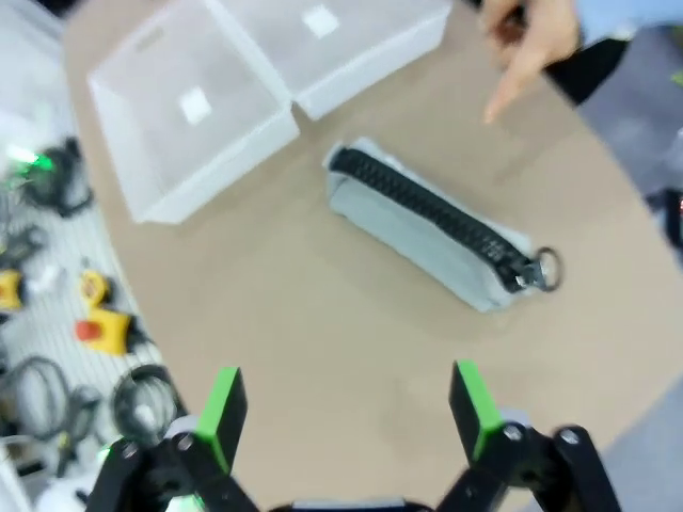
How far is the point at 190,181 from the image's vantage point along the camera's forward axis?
1.258ft

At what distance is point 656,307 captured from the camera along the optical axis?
13.41 inches

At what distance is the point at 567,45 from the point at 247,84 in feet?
1.26

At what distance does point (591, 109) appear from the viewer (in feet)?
4.03

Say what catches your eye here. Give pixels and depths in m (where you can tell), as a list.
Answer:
- yellow stop button [100, 320]: 0.561 m
- pouch [427, 228]

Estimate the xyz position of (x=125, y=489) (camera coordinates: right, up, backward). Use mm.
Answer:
(-55, -57, -75)

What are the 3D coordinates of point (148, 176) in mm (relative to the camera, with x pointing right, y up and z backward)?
(-254, 115, -460)

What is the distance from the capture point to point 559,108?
0.39 meters

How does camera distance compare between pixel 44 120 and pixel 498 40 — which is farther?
pixel 44 120

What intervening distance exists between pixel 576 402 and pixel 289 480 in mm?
335

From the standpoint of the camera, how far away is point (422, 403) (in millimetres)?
383

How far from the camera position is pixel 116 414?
1.840ft

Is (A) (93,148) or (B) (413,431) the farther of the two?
(A) (93,148)

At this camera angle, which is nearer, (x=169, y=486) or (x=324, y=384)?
(x=169, y=486)

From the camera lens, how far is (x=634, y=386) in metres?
0.34

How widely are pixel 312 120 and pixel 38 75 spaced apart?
71.80 inches

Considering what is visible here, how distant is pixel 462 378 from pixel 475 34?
46.2cm

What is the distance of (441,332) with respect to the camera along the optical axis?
38.8 centimetres
